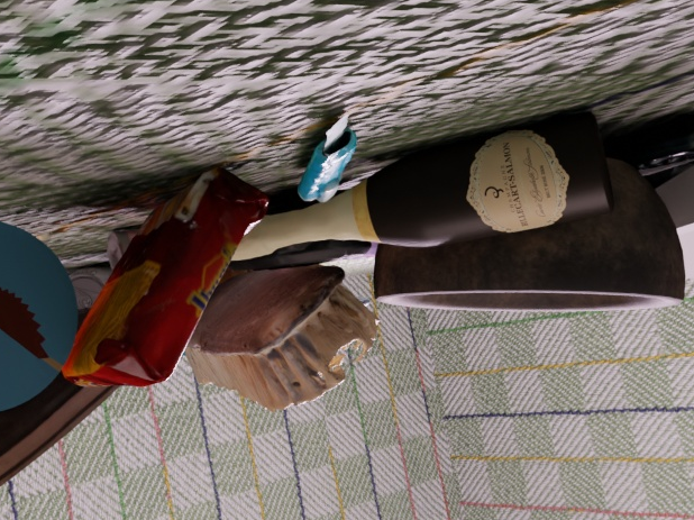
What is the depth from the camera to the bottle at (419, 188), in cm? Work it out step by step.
Opposite edges: (236, 251), (607, 159)
Physical size across the view ≈ 17.8 cm
Size in pixels = sqrt((607 - 236)^2 + (251 - 159)^2) = 382 px
Focal length ≈ 1030 px
Depth = focal length * physical size / size in pixels = 1030 * 17.8 / 382 = 48.0 cm
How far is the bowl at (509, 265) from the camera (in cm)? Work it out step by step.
Opposite edges: (376, 251), (680, 241)
Physical size across the view ≈ 16.4 cm
Size in pixels = sqrt((680 - 376)^2 + (251 - 241)^2) = 304 px
Depth = focal length * physical size / size in pixels = 1030 * 16.4 / 304 = 55.6 cm
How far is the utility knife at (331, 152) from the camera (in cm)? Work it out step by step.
Opposite edges: (347, 112), (307, 202)
Physical size across the view ≈ 3.8 cm
Size in pixels = sqrt((347 - 307)^2 + (202 - 112)^2) = 98 px
Depth = focal length * physical size / size in pixels = 1030 * 3.8 / 98 = 39.9 cm
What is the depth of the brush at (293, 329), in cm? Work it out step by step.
Opposite edges: (190, 340), (374, 340)
Physical size across the view ≈ 12.1 cm
Size in pixels = 374 - 190 = 184 px
Depth = focal length * physical size / size in pixels = 1030 * 12.1 / 184 = 67.7 cm
